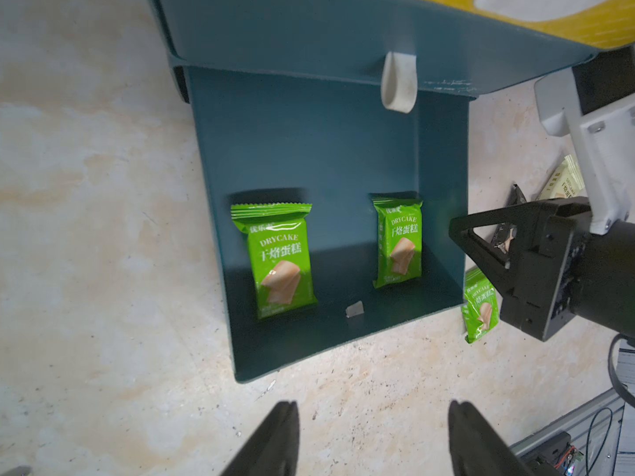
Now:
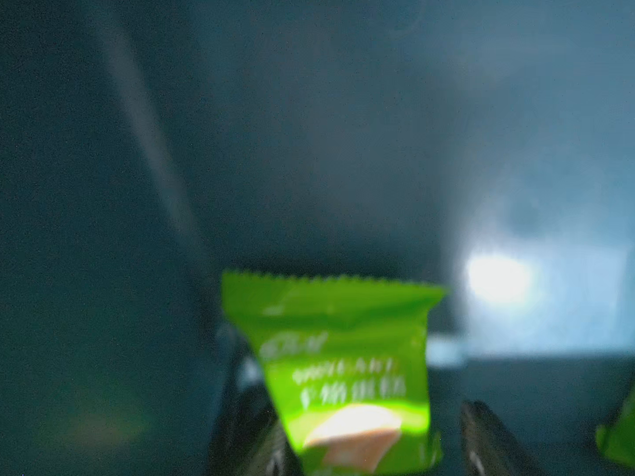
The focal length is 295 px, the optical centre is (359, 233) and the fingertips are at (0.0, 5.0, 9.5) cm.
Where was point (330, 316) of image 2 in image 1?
[273, 216]
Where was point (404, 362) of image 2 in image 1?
[300, 236]
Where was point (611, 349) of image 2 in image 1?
[367, 240]
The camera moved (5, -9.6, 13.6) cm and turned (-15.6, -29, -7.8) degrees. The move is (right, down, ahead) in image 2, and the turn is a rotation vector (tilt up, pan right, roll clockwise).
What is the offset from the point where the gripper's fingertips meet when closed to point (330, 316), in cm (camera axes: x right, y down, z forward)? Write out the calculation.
Same point in image 1: (273, 216)
Lens distortion: small
Without the rotation = (273, 216) rotated by (15.6, 29, 7.8) degrees = (435, 130)
Shift in y = 130 - 316 = -186 px
Pixels from centre = 130 - 233 = -103 px
Depth = (focal length * move down - pixels from centre * move ahead) / shift = (295 * (-9.6) - (-103) * 13.6) / (-186) = (-2832 - (-1400.8)) / (-186) = -1431.2 / (-186) = 7.7 cm
Right of the camera ≈ -0.8 cm
Down from the camera ≈ 2.0 cm
From the fingertips = (right, down, depth) - fingertips = (-0.8, 2.0, 7.7) - (0.0, 5.0, 9.5) = (-0.8, -3.0, -1.8) cm
Would closing now pinch that exact spot? no
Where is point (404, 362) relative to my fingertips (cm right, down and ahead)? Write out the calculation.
Same point in image 1: (300, 236)
Lens distortion: small
Without the rotation = (300, 236) rotated by (15.6, 29, 7.8) degrees = (460, 153)
Shift in y = 153 - 362 = -209 px
Pixels from centre = 153 - 233 = -80 px
Depth = (focal length * move down - pixels from centre * move ahead) / shift = (295 * (-9.6) - (-80) * 13.6) / (-209) = (-2832 - (-1088)) / (-209) = -1744 / (-209) = 8.3 cm
Right of the camera ≈ 1.3 cm
Down from the camera ≈ 3.4 cm
From the fingertips = (right, down, depth) - fingertips = (1.3, 3.4, 8.3) - (0.0, 5.0, 9.5) = (1.3, -1.6, -1.2) cm
Would closing now pinch that exact spot? no
